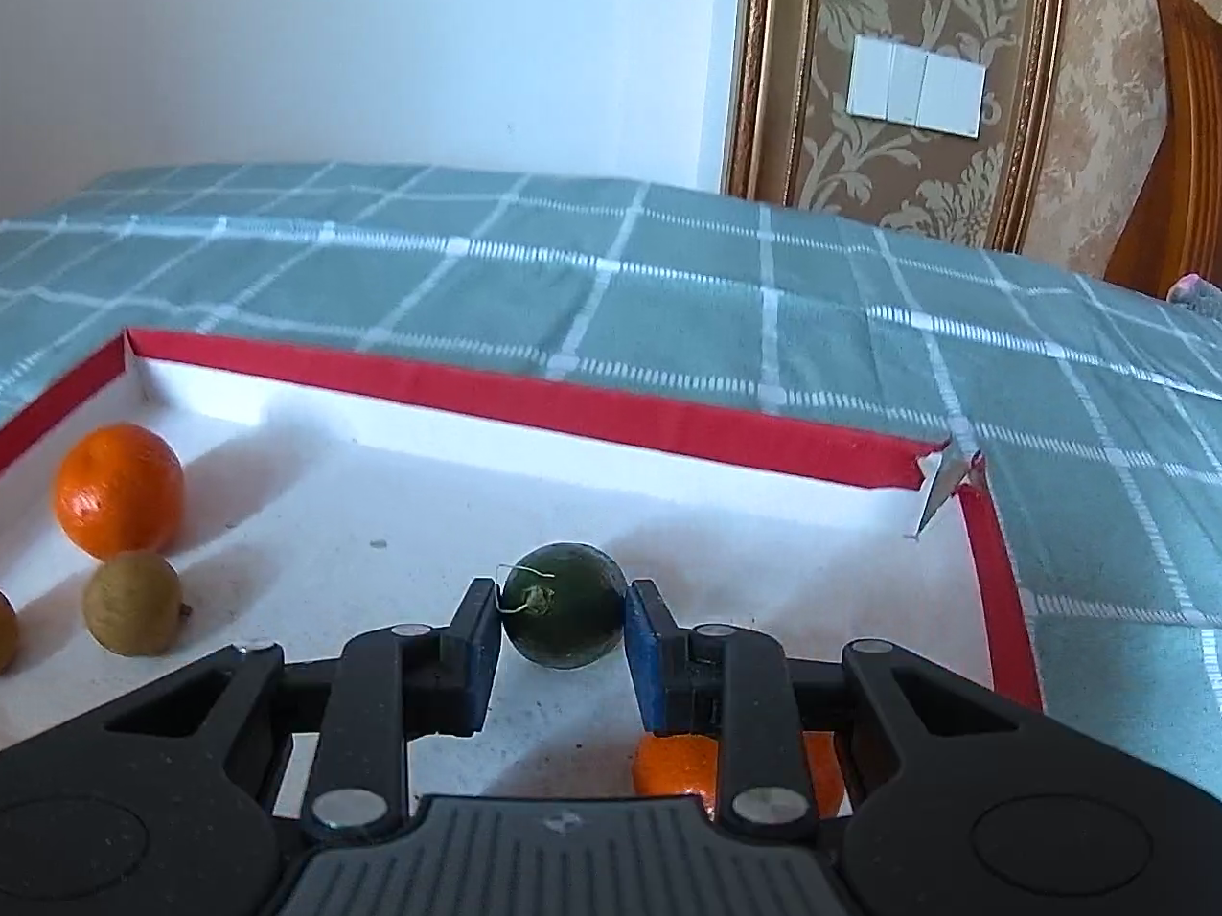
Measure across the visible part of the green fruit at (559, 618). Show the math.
Physical size ≈ 2.5 cm
Edges: (553, 667), (569, 543)
Apparent size = √((569 − 553)² + (667 − 543)²) = 125 px
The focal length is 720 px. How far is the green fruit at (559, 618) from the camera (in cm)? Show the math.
Distance from the camera = focal length × physical size / apparent size = 720 × 2.5 / 125 = 14.4 cm
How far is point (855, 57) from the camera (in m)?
0.641
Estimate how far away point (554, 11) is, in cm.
69.2
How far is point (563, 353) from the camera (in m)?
0.319
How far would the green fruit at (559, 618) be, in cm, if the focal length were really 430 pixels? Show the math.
Distance from the camera = focal length × physical size / apparent size = 430 × 2.5 / 125 = 8.6 cm
